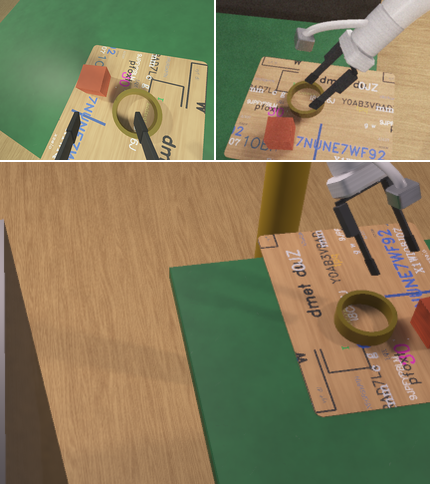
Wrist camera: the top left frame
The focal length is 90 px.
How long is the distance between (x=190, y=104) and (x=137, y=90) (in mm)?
107

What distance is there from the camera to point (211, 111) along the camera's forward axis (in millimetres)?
176

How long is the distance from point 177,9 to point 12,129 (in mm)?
569

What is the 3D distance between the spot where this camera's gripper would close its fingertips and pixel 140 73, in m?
0.15

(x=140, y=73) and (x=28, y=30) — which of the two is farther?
(x=28, y=30)

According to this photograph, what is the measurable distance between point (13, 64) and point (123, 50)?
399 millimetres

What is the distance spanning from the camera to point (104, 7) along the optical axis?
0.35 metres

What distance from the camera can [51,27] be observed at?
376mm

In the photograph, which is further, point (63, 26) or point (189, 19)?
point (63, 26)

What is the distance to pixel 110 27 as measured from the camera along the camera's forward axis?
30.8cm

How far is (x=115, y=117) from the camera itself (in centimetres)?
18.4

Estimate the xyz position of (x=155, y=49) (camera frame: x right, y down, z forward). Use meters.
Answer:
(0.127, -0.080, 0.245)

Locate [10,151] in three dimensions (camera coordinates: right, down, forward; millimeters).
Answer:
(-1122, 833, 1090)

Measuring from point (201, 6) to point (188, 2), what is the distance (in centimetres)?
3.7

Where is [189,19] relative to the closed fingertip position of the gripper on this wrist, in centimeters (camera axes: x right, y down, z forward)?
(22.3, -20.9, 14.0)

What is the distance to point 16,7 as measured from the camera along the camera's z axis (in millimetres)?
508

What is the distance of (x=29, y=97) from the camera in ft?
0.91

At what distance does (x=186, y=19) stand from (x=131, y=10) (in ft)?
0.53

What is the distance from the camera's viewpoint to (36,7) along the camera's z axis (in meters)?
0.46

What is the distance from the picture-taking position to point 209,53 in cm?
21.3

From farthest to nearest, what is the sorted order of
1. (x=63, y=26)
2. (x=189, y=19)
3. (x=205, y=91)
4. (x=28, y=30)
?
(x=28, y=30)
(x=63, y=26)
(x=189, y=19)
(x=205, y=91)

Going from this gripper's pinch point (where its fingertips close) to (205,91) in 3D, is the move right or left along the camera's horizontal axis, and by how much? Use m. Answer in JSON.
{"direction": "right", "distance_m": 0.196}

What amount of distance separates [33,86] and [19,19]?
40.6 centimetres

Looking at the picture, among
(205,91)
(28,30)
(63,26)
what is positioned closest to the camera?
(205,91)

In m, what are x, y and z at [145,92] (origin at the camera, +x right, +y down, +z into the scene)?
(0.077, 0.025, 0.188)
